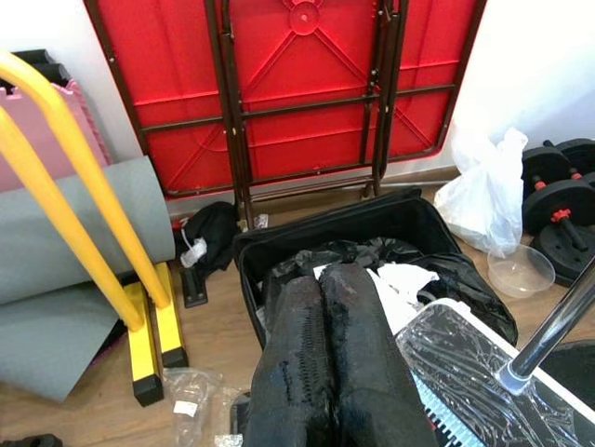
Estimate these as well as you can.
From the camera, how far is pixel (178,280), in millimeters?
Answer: 1122 mm
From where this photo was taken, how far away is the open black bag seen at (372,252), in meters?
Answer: 0.869 m
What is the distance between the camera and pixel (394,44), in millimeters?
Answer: 851 mm
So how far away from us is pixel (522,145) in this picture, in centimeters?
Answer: 109.2 cm
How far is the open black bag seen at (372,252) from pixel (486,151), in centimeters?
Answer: 52.8 cm
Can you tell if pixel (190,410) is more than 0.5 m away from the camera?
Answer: yep
